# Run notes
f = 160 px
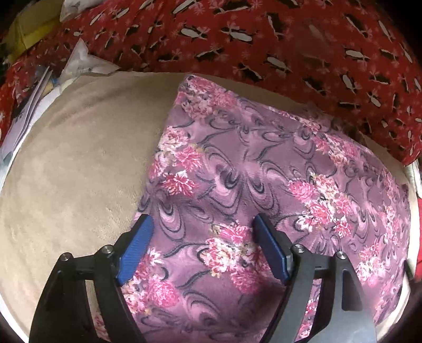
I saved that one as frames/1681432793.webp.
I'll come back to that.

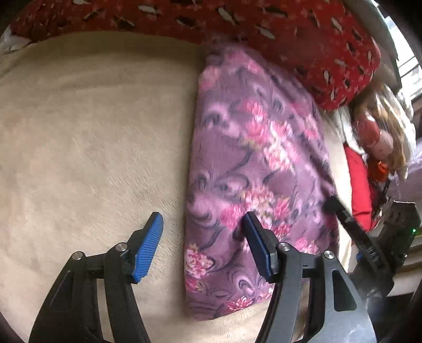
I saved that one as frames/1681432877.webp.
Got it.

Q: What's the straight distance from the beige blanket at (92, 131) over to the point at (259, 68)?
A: 202 millimeters
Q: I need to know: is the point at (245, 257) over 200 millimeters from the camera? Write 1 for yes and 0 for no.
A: 0
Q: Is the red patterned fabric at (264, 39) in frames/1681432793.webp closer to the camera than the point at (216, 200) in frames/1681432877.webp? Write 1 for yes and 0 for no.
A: 0
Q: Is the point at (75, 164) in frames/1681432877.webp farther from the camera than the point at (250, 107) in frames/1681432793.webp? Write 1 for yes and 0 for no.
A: 0
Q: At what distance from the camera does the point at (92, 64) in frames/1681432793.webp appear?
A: 261 millimeters
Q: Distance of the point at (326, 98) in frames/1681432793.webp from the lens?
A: 228 millimeters
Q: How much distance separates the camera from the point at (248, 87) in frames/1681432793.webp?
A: 200 millimeters
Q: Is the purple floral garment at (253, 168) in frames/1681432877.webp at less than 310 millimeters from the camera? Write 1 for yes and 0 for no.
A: 1
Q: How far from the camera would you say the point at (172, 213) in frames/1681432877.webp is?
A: 133 millimeters
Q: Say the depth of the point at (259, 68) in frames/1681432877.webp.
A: 167 millimeters
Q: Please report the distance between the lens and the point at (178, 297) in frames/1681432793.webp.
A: 81 millimeters
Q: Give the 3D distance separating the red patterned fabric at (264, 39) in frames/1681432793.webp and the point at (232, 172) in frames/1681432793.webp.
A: 238 millimeters
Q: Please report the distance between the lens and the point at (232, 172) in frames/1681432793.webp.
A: 126 millimeters
